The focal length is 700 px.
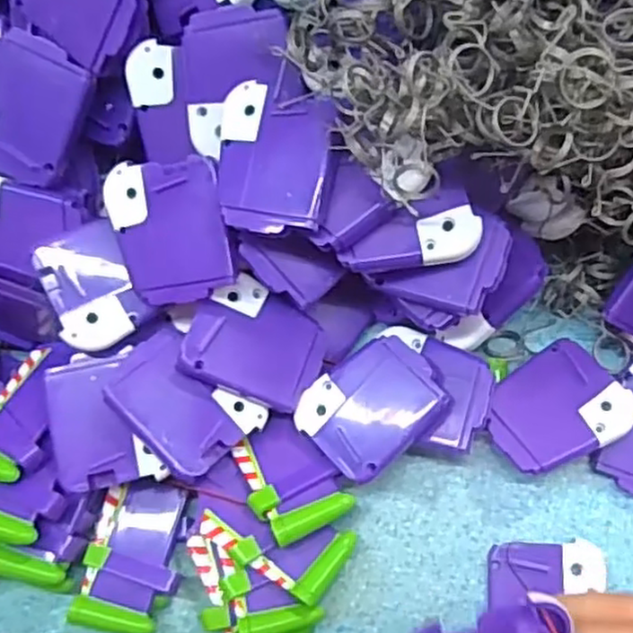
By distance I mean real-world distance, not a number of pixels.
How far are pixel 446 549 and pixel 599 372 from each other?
0.11 meters

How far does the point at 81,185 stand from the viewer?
1.139ft

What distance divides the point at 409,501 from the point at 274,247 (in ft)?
0.45

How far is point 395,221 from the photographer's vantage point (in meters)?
0.30

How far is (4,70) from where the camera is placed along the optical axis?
33.1cm

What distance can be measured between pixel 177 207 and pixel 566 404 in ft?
0.64

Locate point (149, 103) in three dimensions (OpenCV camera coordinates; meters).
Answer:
(-0.071, -0.094, 0.325)

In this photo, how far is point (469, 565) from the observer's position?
1.050 feet

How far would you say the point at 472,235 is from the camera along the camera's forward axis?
294mm

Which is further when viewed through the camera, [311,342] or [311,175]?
[311,342]

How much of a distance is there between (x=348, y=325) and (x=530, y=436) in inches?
4.05

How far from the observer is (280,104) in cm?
29.5

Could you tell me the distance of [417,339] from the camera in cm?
33.2

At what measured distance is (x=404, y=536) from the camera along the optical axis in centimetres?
32.8

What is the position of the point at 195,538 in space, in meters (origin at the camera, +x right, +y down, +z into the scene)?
(-0.053, 0.102, 0.330)

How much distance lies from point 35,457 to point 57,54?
0.18 meters

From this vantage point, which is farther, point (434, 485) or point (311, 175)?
point (434, 485)

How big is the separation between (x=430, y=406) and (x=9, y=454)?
18.6cm

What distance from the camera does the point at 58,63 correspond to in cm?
32.4

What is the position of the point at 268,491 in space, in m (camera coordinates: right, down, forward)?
(-0.019, 0.079, 0.318)
